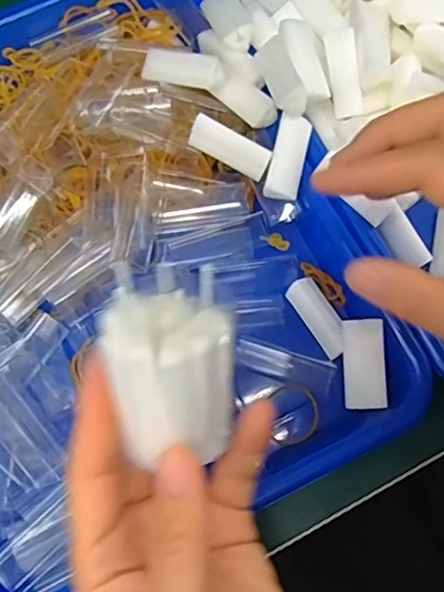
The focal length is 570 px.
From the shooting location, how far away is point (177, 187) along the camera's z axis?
33.0 centimetres

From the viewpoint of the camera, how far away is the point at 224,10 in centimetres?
32.8

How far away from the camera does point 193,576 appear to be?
18.3 centimetres

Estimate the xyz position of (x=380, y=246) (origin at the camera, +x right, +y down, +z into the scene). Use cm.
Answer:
(8.6, -2.7, 30.7)

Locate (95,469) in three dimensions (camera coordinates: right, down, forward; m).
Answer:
(-0.044, 0.061, 0.204)

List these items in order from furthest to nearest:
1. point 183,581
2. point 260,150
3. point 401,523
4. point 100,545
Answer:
point 401,523 > point 260,150 > point 100,545 > point 183,581

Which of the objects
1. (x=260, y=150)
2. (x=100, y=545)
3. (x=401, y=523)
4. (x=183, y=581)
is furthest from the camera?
(x=401, y=523)

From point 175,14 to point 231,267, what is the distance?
0.577ft

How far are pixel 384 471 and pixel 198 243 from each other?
16.6cm

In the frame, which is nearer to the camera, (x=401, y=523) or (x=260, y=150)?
(x=260, y=150)

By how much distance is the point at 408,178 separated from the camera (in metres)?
0.20

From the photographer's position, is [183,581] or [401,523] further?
[401,523]

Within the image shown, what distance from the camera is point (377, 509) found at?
360 millimetres

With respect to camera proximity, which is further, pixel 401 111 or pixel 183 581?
pixel 401 111

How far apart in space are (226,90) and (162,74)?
3.7cm

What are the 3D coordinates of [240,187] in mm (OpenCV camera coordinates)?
(11, -63, 333)

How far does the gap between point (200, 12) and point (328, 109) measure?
9.9cm

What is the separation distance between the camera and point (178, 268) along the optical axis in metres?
0.32

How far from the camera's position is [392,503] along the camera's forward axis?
35.9cm

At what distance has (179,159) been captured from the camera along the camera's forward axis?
335 mm

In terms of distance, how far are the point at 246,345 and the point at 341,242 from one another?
0.250 feet

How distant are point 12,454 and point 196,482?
0.15 metres

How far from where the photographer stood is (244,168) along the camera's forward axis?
316 mm
